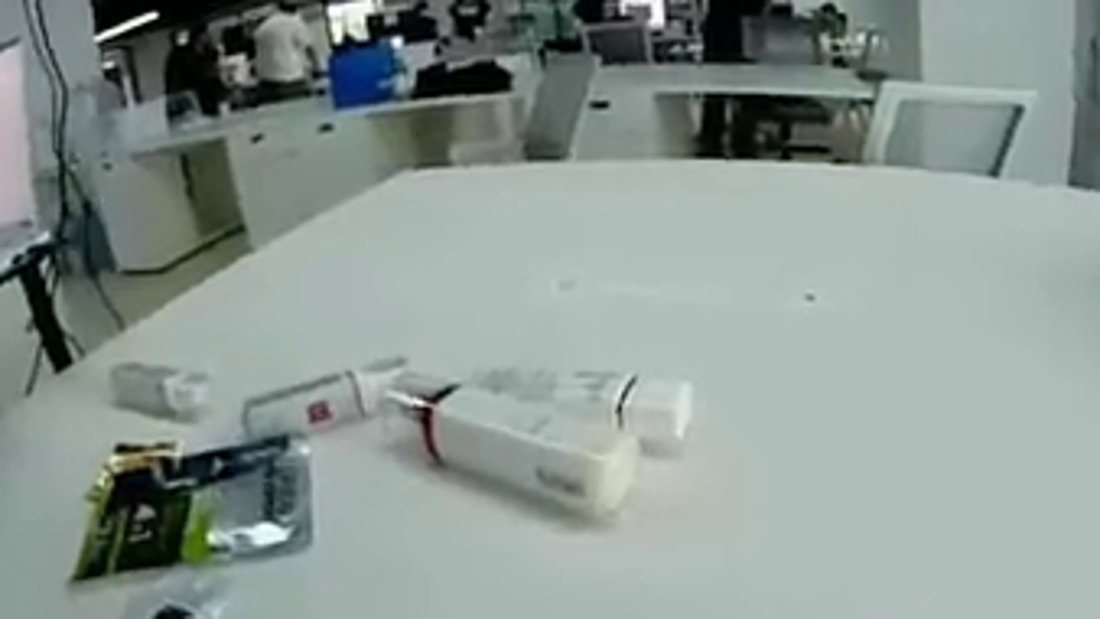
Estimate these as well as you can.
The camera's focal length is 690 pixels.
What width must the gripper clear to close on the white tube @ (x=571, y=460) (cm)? around 4.8 cm
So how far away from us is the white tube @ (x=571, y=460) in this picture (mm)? around 353 mm
